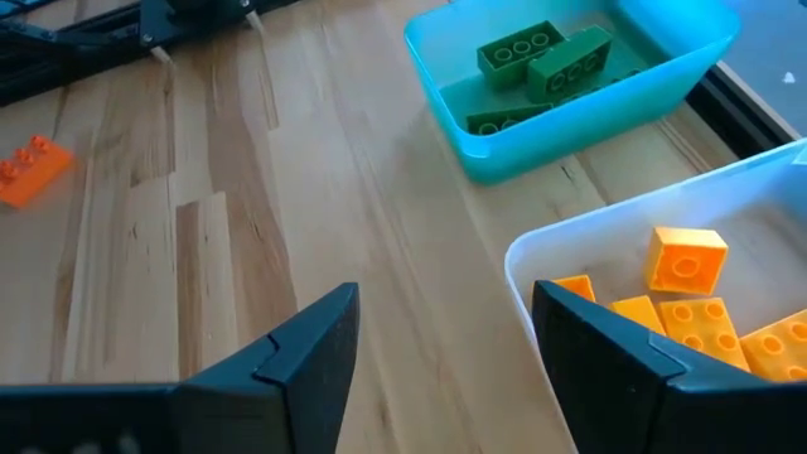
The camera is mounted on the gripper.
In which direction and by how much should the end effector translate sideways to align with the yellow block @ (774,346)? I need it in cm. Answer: 17.2 centimeters right
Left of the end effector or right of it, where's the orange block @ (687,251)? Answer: right
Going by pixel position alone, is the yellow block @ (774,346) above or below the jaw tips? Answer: below
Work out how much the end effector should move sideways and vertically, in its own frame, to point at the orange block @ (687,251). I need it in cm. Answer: 14.1 centimeters right, then 3.4 centimeters down
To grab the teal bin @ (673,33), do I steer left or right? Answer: right
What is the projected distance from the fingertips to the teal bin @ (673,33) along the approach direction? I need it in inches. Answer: approx. 9.2 inches
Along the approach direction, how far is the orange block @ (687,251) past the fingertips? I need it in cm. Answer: approx. 10.9 centimeters
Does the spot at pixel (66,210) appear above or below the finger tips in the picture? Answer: above
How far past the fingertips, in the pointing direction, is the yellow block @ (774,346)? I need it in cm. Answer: approx. 7.4 centimeters
